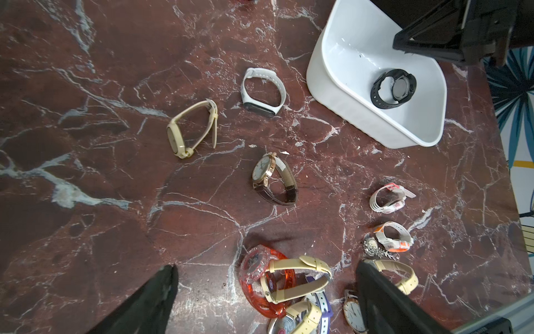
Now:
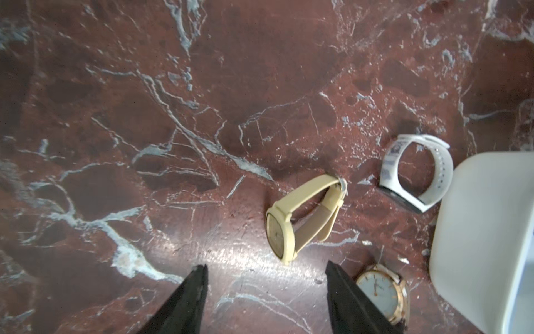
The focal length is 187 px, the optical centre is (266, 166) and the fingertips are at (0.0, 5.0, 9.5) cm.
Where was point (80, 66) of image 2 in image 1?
[9, 70]
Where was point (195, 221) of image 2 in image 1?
[116, 155]
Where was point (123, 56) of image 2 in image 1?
[41, 60]
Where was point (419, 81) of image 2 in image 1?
[248, 45]
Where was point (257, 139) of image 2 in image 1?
[150, 93]
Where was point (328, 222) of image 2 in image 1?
[211, 128]
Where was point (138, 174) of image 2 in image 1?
[64, 130]
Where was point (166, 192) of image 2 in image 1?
[88, 139]
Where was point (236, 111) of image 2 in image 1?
[130, 79]
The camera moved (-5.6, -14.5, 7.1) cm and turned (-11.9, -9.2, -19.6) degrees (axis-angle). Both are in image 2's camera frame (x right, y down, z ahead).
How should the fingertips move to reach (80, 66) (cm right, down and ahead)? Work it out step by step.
Same point in image 1: (9, 70)
Lens distortion: small
Corrected for the turn = (9, 70) rotated by (11.9, 9.2, 19.6) degrees = (95, -41)
Disparity in y = -41 - 66 = -107 px
Pixels from centre = -41 - 166 = -207 px
Depth = (focal length * move down - pixels from centre * move ahead) / disparity = (187 * (-14.5) - (-207) * 7.1) / (-107) = (-2711.5 - (-1469.7)) / (-107) = -1241.8 / (-107) = 11.6 cm
Right of the camera ≈ -11.6 cm
Down from the camera ≈ -5.8 cm
Offset = (right, down, depth) - fingertips = (-11.6, -5.8, 11.6) - (0.0, 5.0, 9.5) = (-11.6, -10.8, 2.1) cm
Between the fingers? no
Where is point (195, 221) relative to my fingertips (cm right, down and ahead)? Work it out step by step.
Same point in image 1: (116, 155)
Lens distortion: small
Corrected for the turn = (116, 155) rotated by (11.9, 9.2, 19.6) degrees = (170, 76)
Disparity in y = 76 - 221 = -145 px
Pixels from centre = 76 - 166 = -90 px
Depth = (focal length * move down - pixels from centre * move ahead) / disparity = (187 * (-14.5) - (-90) * 7.1) / (-145) = (-2711.5 - (-639)) / (-145) = -2072.5 / (-145) = 14.3 cm
Right of the camera ≈ -5.4 cm
Down from the camera ≈ 4.0 cm
Offset = (right, down, depth) - fingertips = (-5.4, 4.0, 14.3) - (0.0, 5.0, 9.5) = (-5.4, -1.0, 4.8) cm
Between the fingers? no
